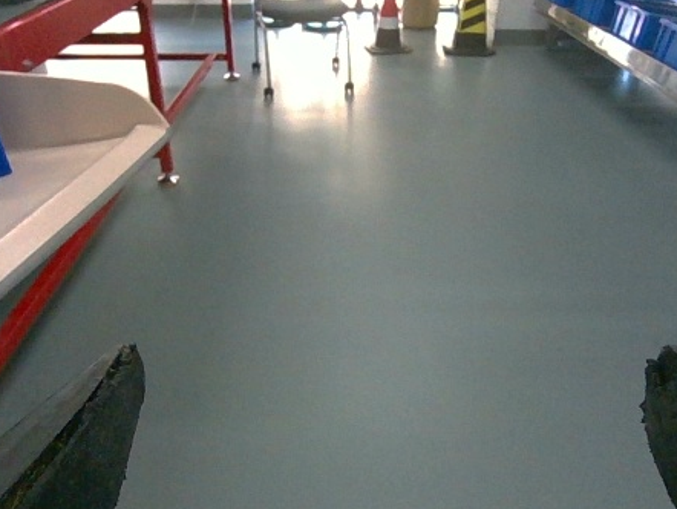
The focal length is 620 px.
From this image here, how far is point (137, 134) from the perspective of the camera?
14.08 inches

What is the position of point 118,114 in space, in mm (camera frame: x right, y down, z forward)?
(-132, -85, 364)

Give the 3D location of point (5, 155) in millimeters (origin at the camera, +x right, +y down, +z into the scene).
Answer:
(-182, -54, 330)

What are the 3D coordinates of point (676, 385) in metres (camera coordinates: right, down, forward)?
(0.049, 0.019, 0.089)

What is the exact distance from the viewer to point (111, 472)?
8.8 centimetres

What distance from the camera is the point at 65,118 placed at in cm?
36.0

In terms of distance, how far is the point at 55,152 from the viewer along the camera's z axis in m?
0.356

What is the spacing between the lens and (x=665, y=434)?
0.092 m

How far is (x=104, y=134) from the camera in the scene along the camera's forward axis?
366 millimetres

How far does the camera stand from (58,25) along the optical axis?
137.7 cm

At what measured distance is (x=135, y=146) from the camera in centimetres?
34.6

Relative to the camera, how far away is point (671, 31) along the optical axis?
248.1 cm
